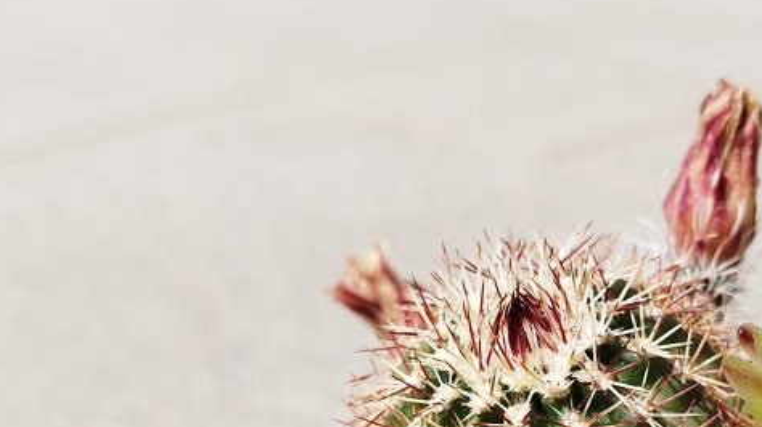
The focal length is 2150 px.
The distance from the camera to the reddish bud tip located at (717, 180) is 24.8 centimeters.
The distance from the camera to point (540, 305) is 23.0 centimeters.
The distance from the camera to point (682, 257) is 25.2 centimeters.
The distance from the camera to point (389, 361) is 24.3 centimeters.
